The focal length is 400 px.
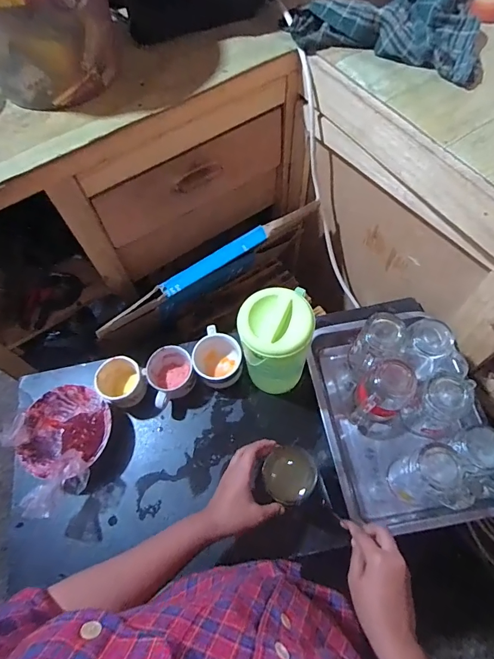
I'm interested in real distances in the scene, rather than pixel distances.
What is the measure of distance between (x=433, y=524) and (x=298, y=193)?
72.4cm

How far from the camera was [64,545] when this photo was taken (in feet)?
2.159

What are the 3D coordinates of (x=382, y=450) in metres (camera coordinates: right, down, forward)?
(0.231, 0.207, 0.680)

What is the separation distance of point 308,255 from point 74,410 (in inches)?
26.87

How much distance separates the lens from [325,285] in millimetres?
1064

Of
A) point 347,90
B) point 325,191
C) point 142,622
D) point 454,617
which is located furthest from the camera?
point 454,617

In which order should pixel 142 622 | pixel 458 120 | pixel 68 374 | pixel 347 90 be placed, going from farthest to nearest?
pixel 68 374, pixel 347 90, pixel 458 120, pixel 142 622

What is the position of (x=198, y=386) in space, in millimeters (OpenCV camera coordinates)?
(-89, 105, 734)

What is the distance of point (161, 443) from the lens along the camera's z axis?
0.712 metres

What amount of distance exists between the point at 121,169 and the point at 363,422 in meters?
0.606

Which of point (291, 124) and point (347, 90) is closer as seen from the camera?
point (347, 90)

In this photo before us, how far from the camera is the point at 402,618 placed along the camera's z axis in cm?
42.8

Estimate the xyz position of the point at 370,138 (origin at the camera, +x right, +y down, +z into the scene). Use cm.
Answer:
(20.5, -31.6, 65.7)

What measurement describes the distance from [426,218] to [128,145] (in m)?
0.510

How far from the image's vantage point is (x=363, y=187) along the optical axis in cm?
80.5

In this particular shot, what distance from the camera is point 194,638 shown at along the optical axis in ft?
0.893

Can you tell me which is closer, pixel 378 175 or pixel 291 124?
pixel 378 175

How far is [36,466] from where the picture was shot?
2.178 ft

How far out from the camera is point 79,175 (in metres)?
0.645

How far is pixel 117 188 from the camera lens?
70.1 cm

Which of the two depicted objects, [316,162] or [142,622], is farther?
[316,162]

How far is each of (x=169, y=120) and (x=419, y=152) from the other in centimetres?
40.3

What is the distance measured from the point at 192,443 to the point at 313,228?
24.68 inches
